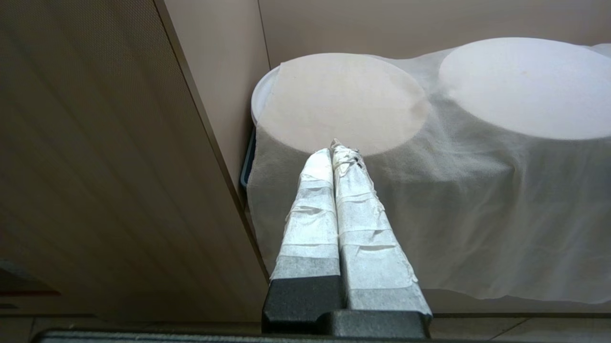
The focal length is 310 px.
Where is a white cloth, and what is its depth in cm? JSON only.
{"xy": [429, 190], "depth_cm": 36.0}
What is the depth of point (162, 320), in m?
0.69
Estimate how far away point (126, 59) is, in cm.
23.8
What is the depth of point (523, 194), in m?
0.36
